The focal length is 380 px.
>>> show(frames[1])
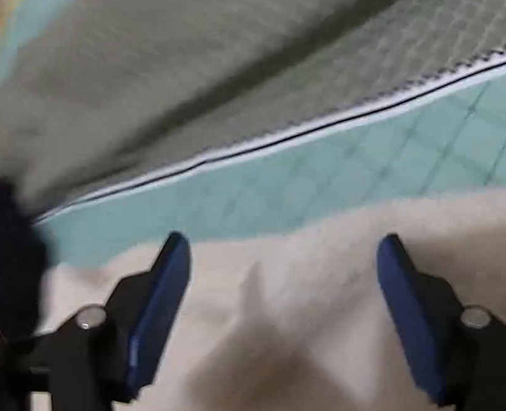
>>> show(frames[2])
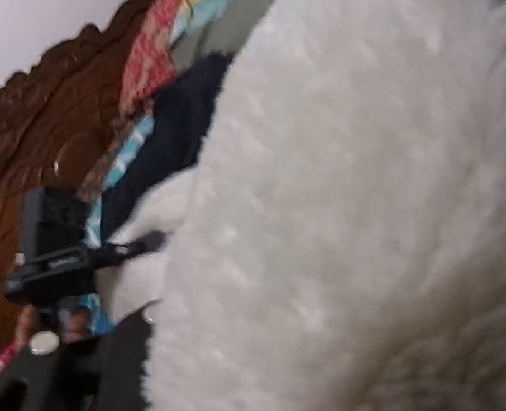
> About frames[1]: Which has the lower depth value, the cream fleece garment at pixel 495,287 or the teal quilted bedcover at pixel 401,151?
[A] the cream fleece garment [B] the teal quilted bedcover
[A]
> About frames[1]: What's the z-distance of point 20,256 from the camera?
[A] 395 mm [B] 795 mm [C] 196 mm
[A]
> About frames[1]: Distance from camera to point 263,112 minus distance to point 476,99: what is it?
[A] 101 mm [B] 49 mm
[A]
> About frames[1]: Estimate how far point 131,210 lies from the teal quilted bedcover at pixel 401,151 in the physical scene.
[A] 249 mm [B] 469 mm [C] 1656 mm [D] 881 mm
[A]
